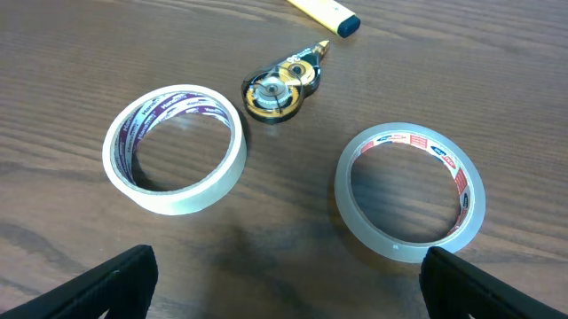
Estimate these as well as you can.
camera range to the black-and-gold correction-tape dispenser (centimeters): 22.1
the white tape roll near (184, 98) grasp width (centimeters): 8.8
the black-and-gold correction-tape dispenser length (centimeters): 6.7
the black-and-gold correction-tape dispenser near (277, 87) → the white tape roll near (184, 98) length (centimeters): 7.0
